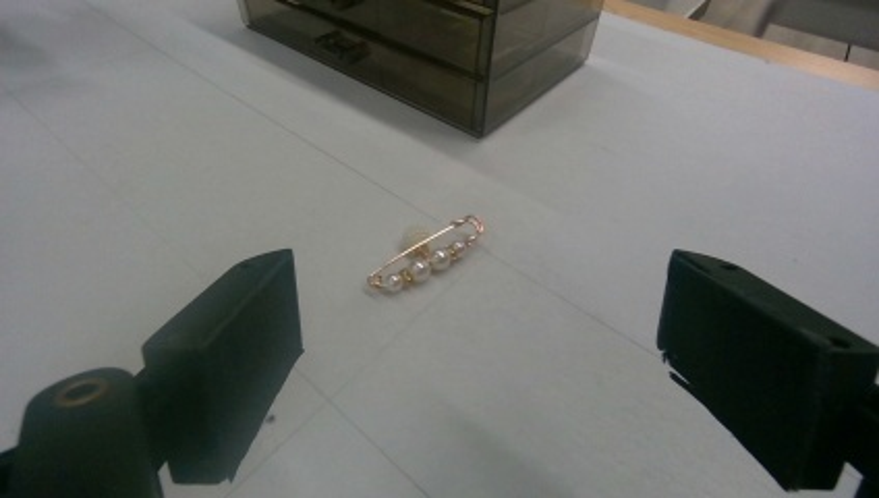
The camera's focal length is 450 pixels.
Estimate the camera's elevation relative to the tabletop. 6.1 inches
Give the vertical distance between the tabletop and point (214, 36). 0.0 inches
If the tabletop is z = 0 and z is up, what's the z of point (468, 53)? 1.9 inches
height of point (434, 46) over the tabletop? 1.7 inches
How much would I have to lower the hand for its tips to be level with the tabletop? 2.6 inches
